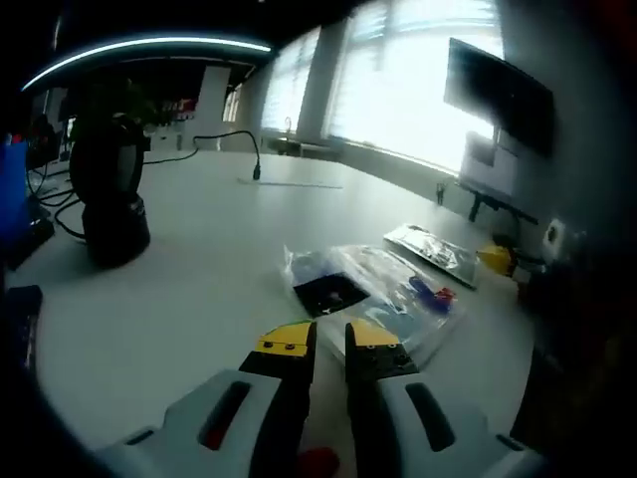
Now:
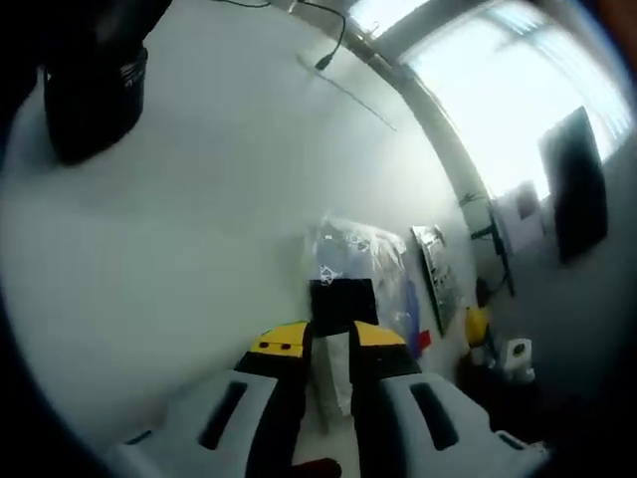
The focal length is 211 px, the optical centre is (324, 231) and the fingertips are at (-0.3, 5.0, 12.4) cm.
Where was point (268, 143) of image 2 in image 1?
[238, 232]
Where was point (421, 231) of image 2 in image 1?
[393, 233]
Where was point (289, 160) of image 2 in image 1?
[255, 236]
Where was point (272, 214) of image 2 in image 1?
[251, 264]
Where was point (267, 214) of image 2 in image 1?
[248, 265]
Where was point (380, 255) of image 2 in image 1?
[352, 258]
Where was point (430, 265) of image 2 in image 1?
[417, 249]
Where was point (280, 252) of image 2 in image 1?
[263, 280]
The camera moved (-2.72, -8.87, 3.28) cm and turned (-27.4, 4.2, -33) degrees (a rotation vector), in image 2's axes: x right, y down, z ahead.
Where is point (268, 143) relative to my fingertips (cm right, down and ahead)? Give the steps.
Same point in image 1: (238, 232)
Lens distortion: small
Without the rotation = (238, 232) rotated by (27.4, -4.2, 33) degrees = (251, 60)
Shift in y = 60 - 143 = -83 px
Pixels from centre = 60 - 231 = -171 px
Depth = (focal length * move down - pixels from centre * move ahead) / shift = (211 * (-8.87) - (-171) * 3.28) / (-83) = (-1871.57 - (-560.88)) / (-83) = -1310.69 / (-83) = 15.8 cm
Right of the camera ≈ -4.6 cm
Down from the camera ≈ -7.1 cm
From the fingertips = (right, down, depth) - fingertips = (-4.6, -7.1, 15.8) - (-0.3, 5.0, 12.4) = (-4.3, -12.1, 3.4) cm
Between the fingers? no
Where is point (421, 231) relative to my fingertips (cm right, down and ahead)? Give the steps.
Same point in image 1: (393, 233)
Lens distortion: small
Without the rotation = (393, 233) rotated by (27.4, -4.2, 33) degrees = (398, 169)
Shift in y = 169 - 231 = -62 px
Pixels from centre = 169 - 231 = -62 px
Depth = (focal length * move down - pixels from centre * move ahead) / shift = (211 * (-8.87) - (-62) * 3.28) / (-62) = (-1871.57 - (-203.36)) / (-62) = -1668.21 / (-62) = 26.9 cm
Right of the camera ≈ 13.4 cm
Down from the camera ≈ 0.0 cm
From the fingertips = (right, down, depth) - fingertips = (13.4, 0.0, 26.9) - (-0.3, 5.0, 12.4) = (13.7, -5.0, 14.5) cm
Between the fingers? no
